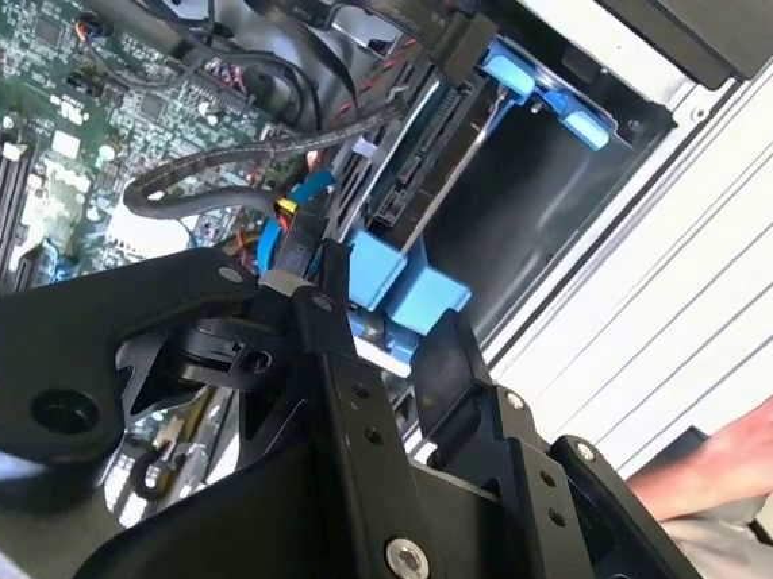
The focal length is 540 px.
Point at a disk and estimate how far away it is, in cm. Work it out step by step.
Location: (407, 289)
Edge pixels: (390, 319), (440, 272)
Size in the image = √((440 - 390)² + (319 - 272)²) = 69 px
True size ≈ 2.7 cm
Depth = focal length × true size / size in the image = 540 × 2.7 / 69 = 21.1 cm
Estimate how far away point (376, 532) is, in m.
0.066
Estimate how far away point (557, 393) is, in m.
0.419
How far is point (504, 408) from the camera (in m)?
0.118
